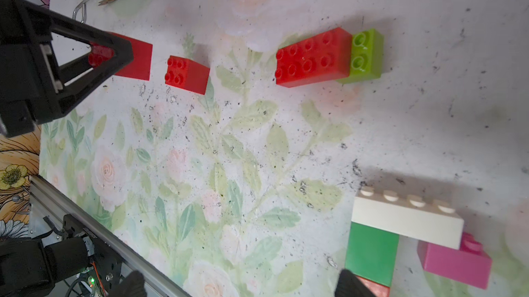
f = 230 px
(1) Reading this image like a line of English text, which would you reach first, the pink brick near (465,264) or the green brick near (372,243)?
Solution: The green brick.
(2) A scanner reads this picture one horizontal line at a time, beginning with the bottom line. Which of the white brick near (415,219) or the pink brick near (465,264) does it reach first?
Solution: The pink brick.
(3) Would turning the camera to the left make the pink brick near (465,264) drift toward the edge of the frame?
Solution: Yes.
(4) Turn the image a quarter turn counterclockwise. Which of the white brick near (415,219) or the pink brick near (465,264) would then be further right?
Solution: The pink brick.
